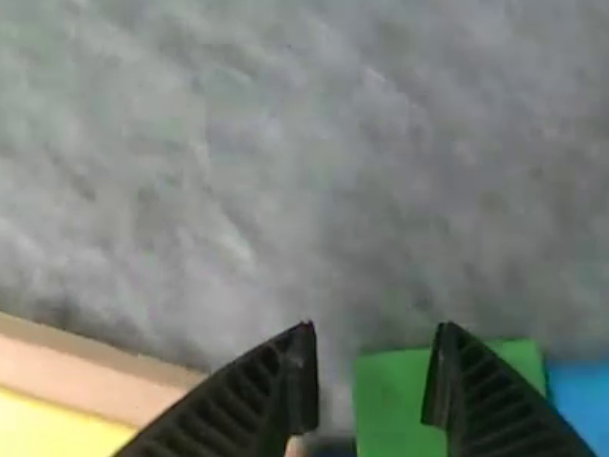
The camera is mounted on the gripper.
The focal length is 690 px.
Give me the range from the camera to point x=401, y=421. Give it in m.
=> 0.124m
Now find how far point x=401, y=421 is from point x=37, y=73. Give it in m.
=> 0.089m
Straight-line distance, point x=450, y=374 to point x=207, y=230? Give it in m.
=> 0.051m
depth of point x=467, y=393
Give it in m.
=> 0.105m
